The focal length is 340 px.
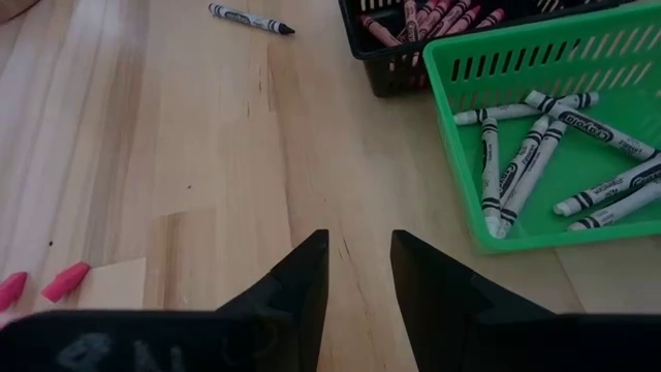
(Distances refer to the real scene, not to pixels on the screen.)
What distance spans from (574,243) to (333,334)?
11.6 cm

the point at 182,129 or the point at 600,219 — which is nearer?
the point at 600,219

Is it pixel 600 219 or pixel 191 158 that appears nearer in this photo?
pixel 600 219

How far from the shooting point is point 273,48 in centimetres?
27.4

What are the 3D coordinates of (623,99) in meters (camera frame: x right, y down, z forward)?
(0.178, -0.055, 0.202)

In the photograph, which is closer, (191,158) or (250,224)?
(250,224)

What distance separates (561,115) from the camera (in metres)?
0.193

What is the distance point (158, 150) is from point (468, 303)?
0.796ft

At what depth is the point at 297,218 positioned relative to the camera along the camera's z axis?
8.01 inches

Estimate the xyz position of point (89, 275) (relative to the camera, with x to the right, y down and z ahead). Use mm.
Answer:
(-152, 54, 207)

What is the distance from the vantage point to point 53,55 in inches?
12.44

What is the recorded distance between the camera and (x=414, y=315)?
0.280 ft

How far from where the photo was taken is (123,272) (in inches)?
8.06

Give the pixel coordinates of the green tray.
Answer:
(558,135)

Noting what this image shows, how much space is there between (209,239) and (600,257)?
0.710 feet

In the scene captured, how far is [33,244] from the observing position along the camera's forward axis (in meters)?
0.223

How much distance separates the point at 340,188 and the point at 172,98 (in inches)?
6.33

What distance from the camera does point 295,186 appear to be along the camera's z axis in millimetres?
214
